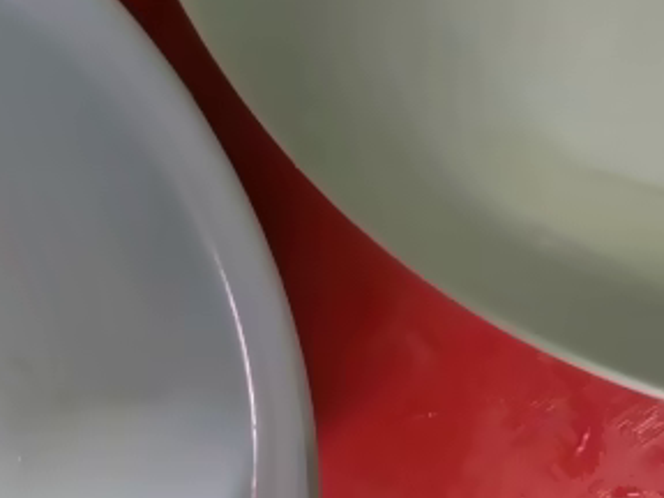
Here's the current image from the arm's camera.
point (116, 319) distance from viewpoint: 11.1 centimetres
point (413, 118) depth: 10.3 centimetres
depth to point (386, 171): 9.8 centimetres
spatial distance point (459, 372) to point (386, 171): 3.4 centimetres
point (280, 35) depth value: 9.6 centimetres
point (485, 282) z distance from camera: 9.4 centimetres
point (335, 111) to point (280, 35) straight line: 1.2 centimetres
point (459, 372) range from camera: 11.3 centimetres
